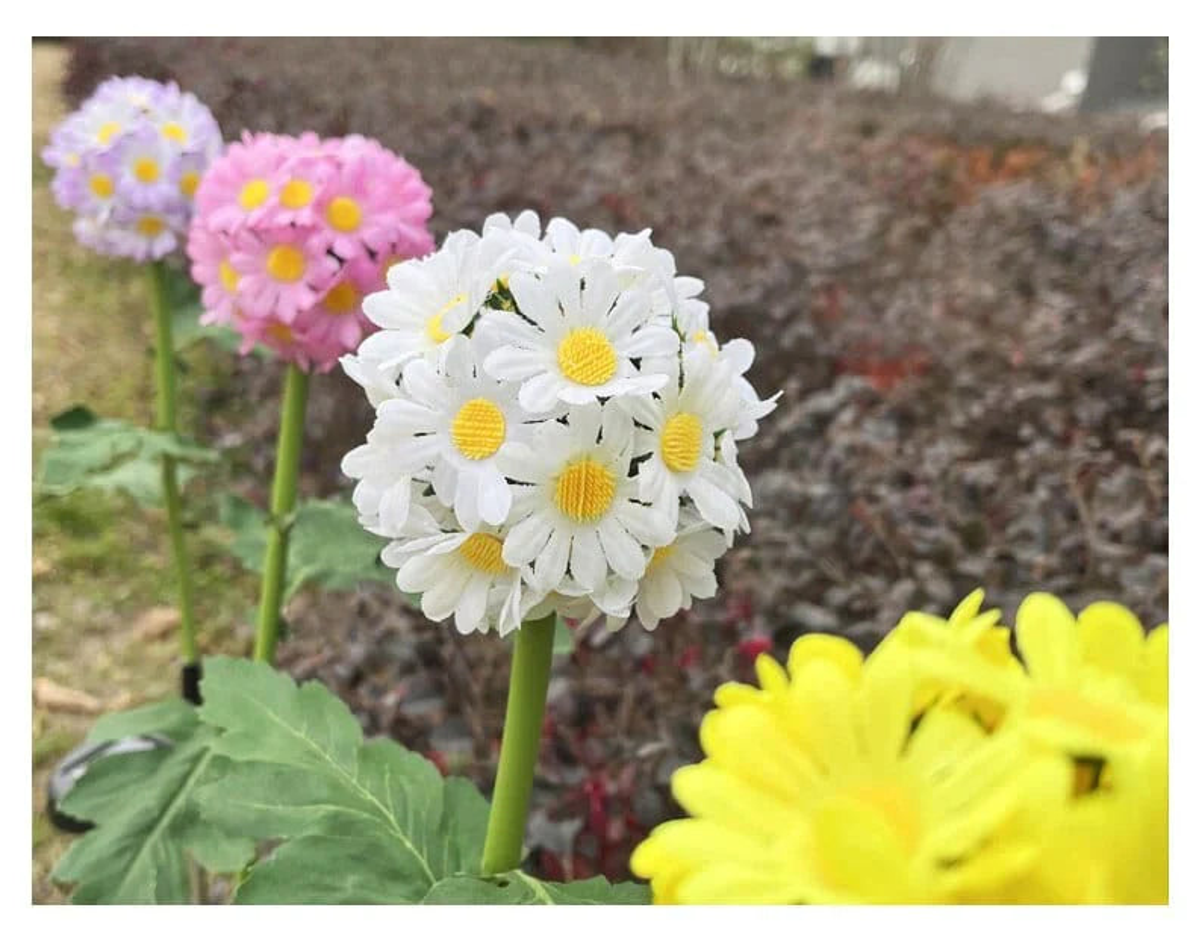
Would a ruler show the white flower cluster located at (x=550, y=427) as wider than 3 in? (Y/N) Y.
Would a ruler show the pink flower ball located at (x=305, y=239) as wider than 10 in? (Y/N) N.
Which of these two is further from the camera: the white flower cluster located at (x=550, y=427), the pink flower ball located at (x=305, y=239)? The pink flower ball lies farther out.
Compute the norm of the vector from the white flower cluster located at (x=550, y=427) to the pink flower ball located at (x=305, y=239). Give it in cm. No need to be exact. 25 cm
